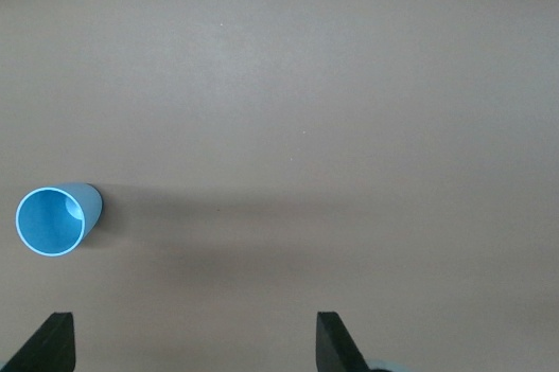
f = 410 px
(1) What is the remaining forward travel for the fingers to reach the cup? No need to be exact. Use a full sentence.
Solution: Ignoring sideways offset, the cup is ahead of the fingertips along the gripper's pointing direction by 0.37 m.
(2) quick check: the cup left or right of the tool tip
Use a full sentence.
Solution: To center on the cup, the arm must translate left.
